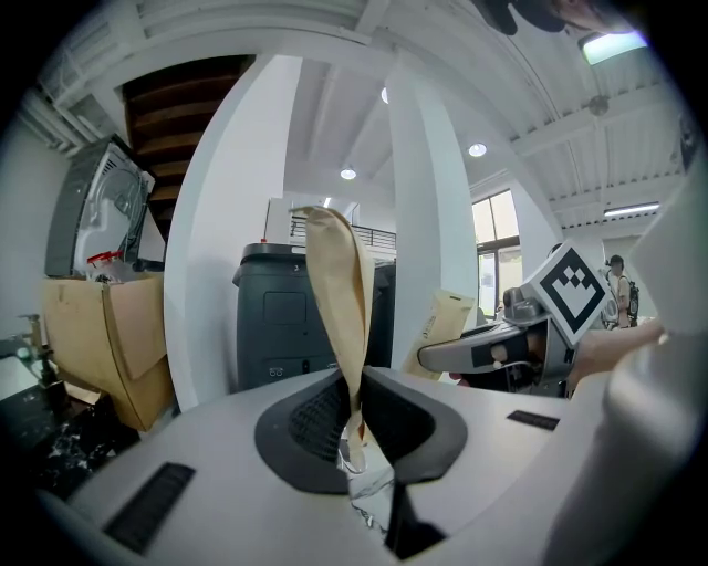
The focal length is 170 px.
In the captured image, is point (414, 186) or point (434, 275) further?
point (414, 186)

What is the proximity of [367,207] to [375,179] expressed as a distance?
1.071m

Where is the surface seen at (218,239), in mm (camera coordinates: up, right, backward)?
(197, -599, -608)

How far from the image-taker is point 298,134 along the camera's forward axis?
3302 millimetres

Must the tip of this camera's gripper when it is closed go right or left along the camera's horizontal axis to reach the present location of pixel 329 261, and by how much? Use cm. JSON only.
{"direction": "left", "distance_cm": 2.0}

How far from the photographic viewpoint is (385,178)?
5.395m

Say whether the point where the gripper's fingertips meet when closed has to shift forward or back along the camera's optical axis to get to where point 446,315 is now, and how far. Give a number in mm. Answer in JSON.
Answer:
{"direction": "forward", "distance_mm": 63}

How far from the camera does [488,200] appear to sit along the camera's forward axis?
4.546 meters

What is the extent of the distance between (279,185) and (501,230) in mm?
6272

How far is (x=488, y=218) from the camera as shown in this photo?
4.638 metres

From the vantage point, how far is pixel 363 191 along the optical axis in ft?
18.696

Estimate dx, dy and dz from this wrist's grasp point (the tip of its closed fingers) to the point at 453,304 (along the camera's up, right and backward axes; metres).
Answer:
(0.029, 0.106, -0.065)

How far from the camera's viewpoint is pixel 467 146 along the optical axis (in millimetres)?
3224

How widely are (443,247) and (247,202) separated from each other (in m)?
1.171

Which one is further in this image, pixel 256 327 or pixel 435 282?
pixel 256 327

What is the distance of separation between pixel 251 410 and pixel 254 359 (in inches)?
25.41

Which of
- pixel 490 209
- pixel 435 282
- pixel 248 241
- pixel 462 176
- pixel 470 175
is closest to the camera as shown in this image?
pixel 435 282

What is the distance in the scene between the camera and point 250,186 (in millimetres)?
937

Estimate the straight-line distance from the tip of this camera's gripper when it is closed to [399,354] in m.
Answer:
0.596

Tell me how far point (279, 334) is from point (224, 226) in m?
0.575

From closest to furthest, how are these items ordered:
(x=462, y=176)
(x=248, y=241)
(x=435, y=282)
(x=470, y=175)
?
(x=435, y=282) < (x=462, y=176) < (x=248, y=241) < (x=470, y=175)

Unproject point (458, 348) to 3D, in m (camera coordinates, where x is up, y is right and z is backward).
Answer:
(-0.059, 0.095, -0.132)

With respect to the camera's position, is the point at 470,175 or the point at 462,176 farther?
the point at 470,175

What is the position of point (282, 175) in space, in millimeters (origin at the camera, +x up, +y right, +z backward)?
(1912, -1250, -2500)

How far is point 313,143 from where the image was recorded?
12.253 ft

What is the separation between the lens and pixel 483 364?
0.113m

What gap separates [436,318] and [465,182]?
2.156ft
